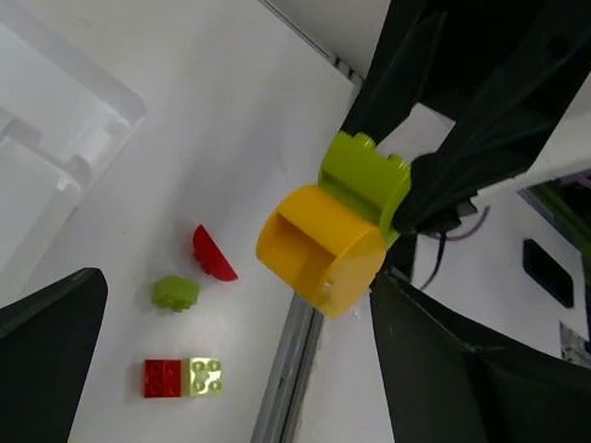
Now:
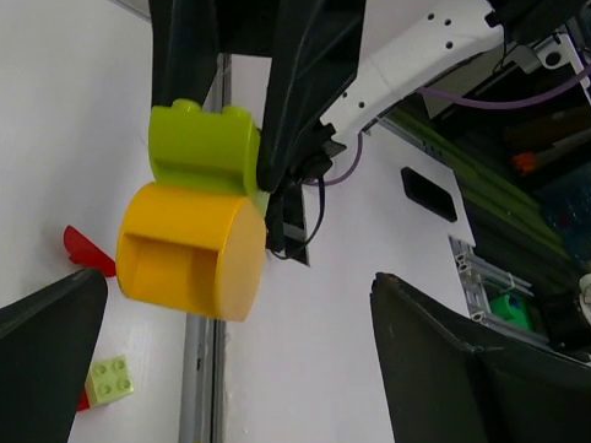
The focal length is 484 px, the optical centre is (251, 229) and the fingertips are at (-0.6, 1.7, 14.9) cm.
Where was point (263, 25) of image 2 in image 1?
[464, 95]
